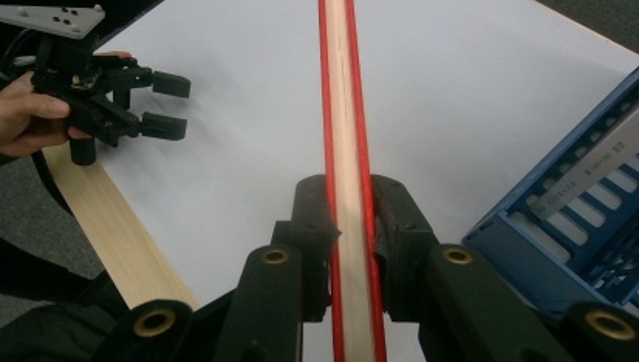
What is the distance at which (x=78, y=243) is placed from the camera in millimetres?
1048

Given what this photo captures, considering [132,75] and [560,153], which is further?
[132,75]

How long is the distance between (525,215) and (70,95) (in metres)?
0.428

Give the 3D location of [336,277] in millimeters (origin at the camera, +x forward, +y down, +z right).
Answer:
(83, 24, 4)

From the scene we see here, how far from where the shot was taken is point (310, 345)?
0.300 metres

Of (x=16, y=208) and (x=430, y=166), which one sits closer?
(x=430, y=166)

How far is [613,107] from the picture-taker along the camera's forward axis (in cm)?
24.5

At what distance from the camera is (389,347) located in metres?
0.291

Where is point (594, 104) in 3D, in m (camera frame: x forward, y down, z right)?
(0.340, -0.078, 0.279)

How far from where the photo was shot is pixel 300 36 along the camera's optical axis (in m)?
0.417

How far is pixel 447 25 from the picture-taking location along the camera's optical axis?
0.395 metres

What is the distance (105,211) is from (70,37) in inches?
7.85

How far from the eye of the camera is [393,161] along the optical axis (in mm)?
347

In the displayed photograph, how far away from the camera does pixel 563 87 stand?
1.150 ft

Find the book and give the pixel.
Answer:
(345, 149)

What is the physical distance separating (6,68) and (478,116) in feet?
1.519

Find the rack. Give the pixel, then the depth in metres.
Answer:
[577, 226], 0.300 metres

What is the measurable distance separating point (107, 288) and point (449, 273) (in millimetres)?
497

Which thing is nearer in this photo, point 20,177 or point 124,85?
point 124,85
